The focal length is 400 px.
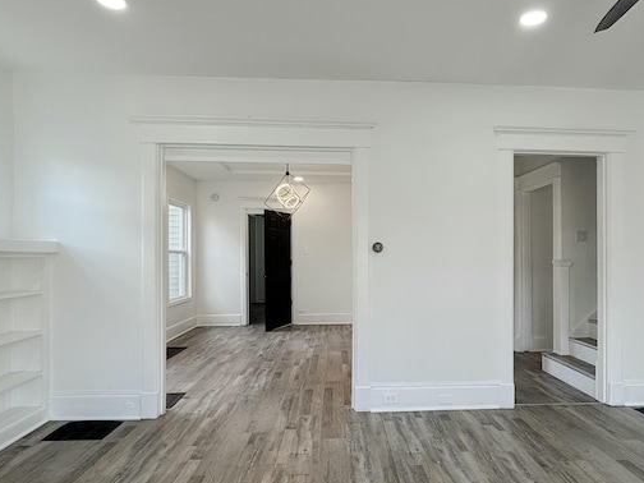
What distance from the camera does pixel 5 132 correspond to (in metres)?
3.23

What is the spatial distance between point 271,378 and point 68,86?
3103 millimetres

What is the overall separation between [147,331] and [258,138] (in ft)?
5.76

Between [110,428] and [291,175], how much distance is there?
4.73 m

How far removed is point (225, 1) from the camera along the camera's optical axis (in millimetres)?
2358

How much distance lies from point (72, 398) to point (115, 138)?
2.04 metres

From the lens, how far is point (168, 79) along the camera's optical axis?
331 centimetres

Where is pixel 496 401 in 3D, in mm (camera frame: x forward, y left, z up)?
(3108, -1439, -1322)

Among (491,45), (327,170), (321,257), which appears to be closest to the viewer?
(491,45)

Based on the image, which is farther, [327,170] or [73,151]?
[327,170]

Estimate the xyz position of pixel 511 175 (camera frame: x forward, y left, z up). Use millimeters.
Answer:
(3243, -1580, 541)

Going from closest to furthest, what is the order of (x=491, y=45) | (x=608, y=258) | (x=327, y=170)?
(x=491, y=45)
(x=608, y=258)
(x=327, y=170)

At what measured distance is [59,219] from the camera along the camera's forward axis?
326 centimetres

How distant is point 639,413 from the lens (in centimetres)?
294

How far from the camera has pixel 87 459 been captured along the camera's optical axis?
8.24ft

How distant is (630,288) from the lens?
10.4 ft

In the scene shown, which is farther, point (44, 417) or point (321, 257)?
point (321, 257)

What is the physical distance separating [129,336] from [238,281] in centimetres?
428

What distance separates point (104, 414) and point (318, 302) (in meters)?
4.78

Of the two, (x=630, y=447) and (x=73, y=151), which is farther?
(x=73, y=151)

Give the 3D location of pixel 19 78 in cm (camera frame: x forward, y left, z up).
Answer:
(331, 229, 123)

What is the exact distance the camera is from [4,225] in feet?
10.5

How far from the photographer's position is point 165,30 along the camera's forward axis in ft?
8.75
